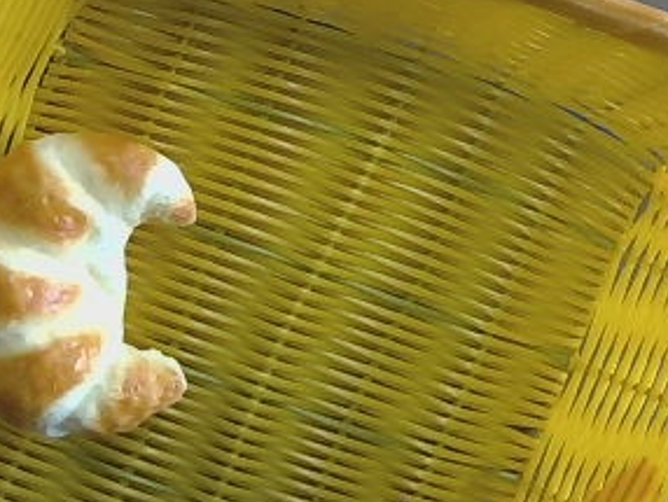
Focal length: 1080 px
- I'm wondering how far the point at 157,169 is from the point at 645,227. (Unit: cm)
= 17.3
- Estimate depth: the point at 426,323. (Unit: cm)
= 38.9
- Camera-to-point at 458,124 range in cm?
= 38.1
- Depth to the point at 94,309, please. (Unit: cm)
= 34.8
- Find the depth of the point at 157,169. (Unit: cm)
= 34.4
- Say how far the point at 85,29 is from the point at 458,124. (Unit: cm)
= 13.4
- Please tell me the depth of the point at 645,227 as seen from the camera. (Unit: cm)
= 38.5
